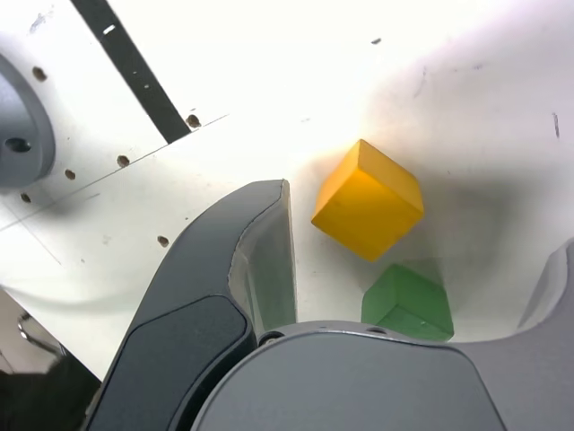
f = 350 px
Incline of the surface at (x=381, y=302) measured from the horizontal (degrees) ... 90
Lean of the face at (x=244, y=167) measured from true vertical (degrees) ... 90
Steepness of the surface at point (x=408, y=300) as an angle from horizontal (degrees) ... 89
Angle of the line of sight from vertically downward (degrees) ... 35
